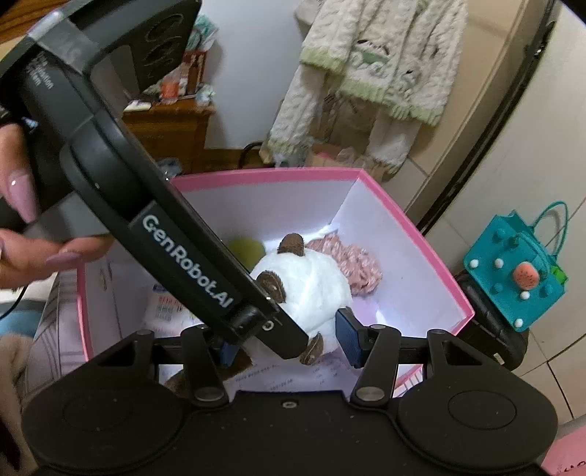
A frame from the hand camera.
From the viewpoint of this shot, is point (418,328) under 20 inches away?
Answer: Yes
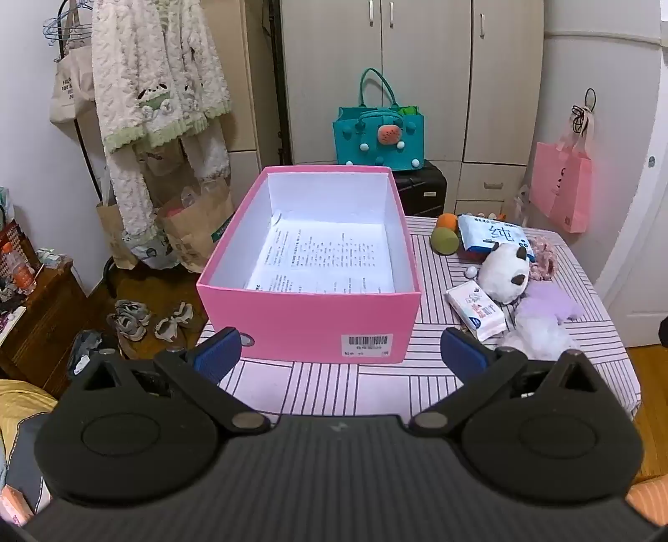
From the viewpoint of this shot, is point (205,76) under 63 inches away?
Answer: Yes
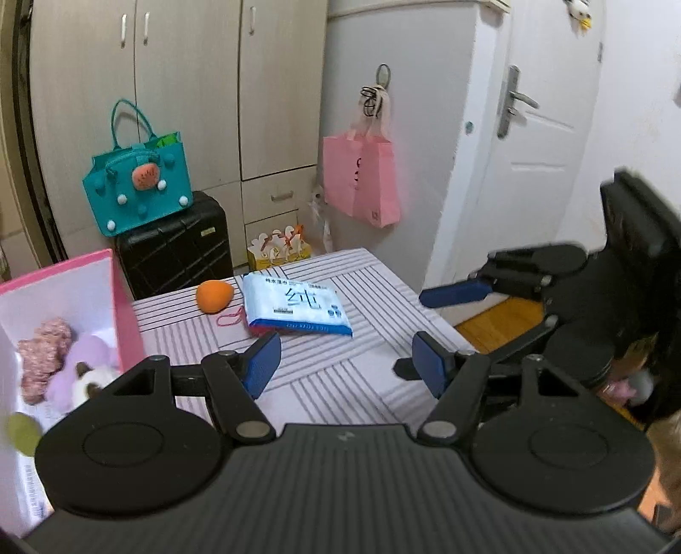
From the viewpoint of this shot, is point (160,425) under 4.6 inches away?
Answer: Yes
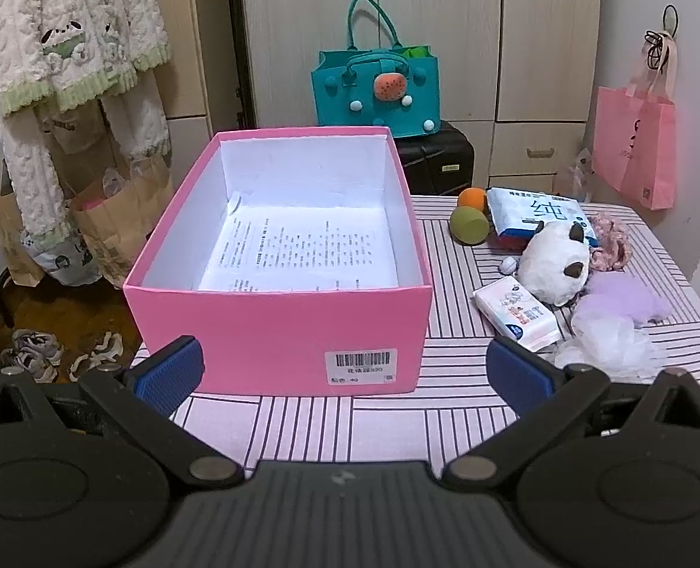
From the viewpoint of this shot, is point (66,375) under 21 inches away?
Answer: No
